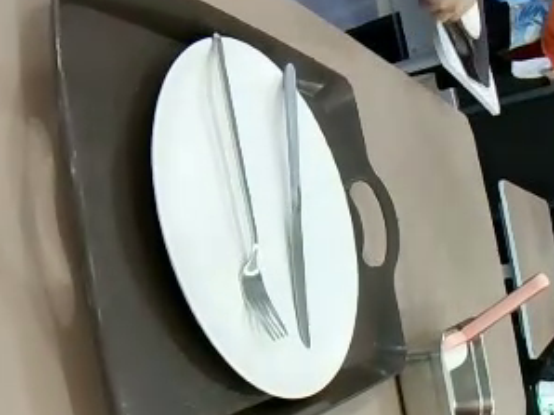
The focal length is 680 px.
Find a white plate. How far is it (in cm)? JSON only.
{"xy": [197, 192], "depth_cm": 39.9}
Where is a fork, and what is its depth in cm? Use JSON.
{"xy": [259, 304], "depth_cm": 44.6}
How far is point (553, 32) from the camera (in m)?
2.015
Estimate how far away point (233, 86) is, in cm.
44.9
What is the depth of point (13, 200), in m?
0.290
